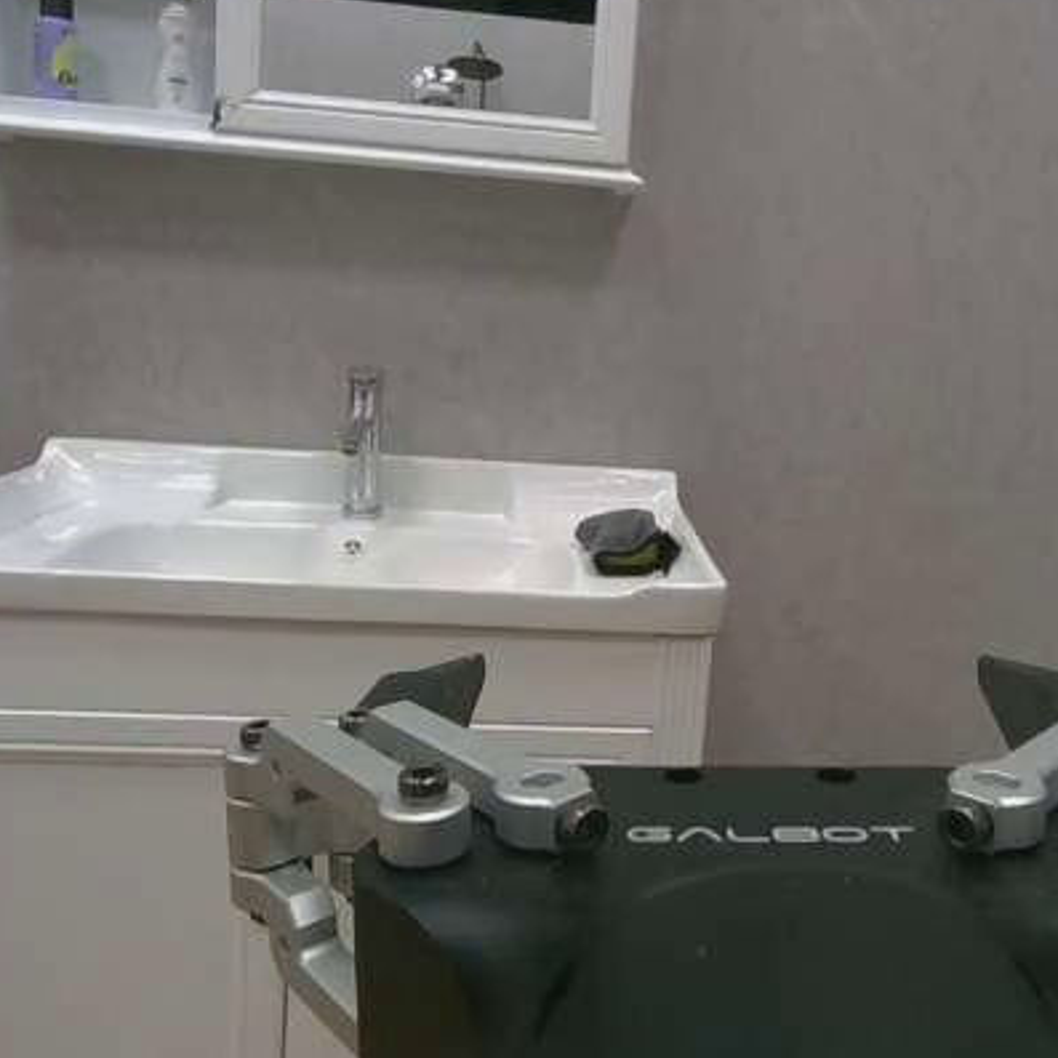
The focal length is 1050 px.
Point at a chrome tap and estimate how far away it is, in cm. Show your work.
Position in the image: (361, 441)
Opposite edges: (361, 369), (361, 518)
Size in the image = 518 - 369 = 149 px
Actual size ~ 19.0 cm
Distance = focal length * actual size / size in the image = 1050 * 19.0 / 149 = 133.9 cm
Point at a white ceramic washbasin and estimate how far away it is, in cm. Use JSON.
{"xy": [177, 529], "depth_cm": 123.2}
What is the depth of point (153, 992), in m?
0.974
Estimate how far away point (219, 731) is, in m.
0.898
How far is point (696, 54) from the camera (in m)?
1.366
